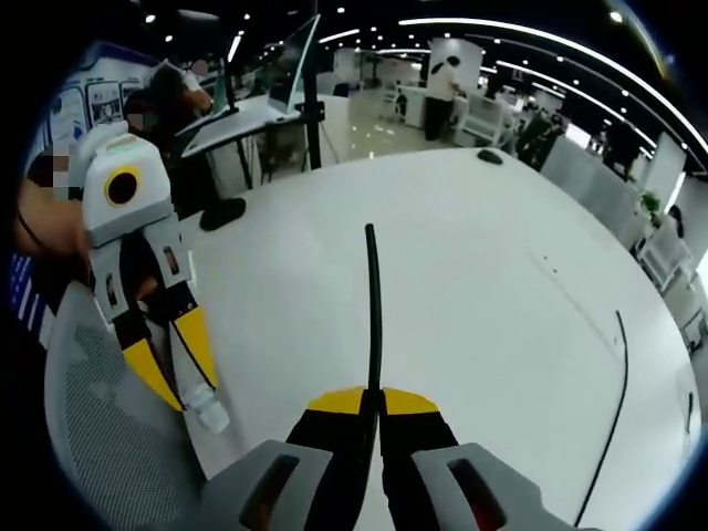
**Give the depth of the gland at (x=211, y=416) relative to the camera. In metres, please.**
0.093 metres

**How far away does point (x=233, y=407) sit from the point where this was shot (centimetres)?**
18.6 centimetres

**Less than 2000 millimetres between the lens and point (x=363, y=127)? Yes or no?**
no

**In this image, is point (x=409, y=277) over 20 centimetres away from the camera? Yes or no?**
yes

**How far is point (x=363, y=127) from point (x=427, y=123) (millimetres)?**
1030 millimetres

